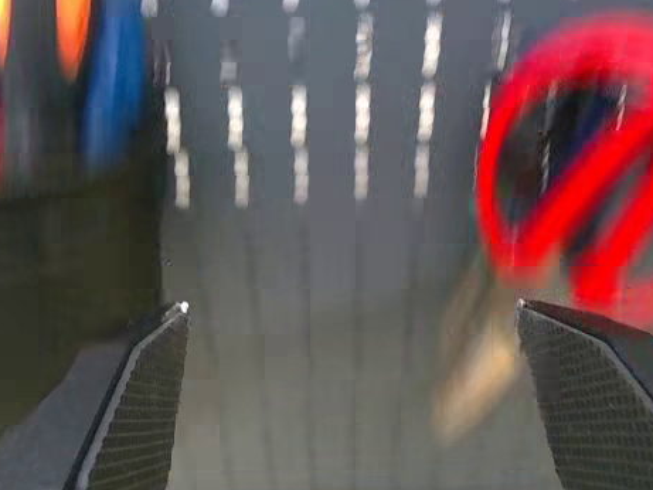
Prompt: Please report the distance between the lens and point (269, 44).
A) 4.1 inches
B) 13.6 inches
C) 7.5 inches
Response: C) 7.5 inches

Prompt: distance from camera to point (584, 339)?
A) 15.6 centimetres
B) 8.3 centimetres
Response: B) 8.3 centimetres

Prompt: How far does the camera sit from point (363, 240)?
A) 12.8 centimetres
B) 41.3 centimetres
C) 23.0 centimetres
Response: C) 23.0 centimetres

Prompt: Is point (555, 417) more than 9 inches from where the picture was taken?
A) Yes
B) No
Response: B) No

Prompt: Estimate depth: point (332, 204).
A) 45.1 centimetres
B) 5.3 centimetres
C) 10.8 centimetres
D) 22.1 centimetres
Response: D) 22.1 centimetres

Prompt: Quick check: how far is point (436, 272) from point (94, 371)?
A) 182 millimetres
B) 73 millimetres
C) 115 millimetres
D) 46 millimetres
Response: A) 182 millimetres

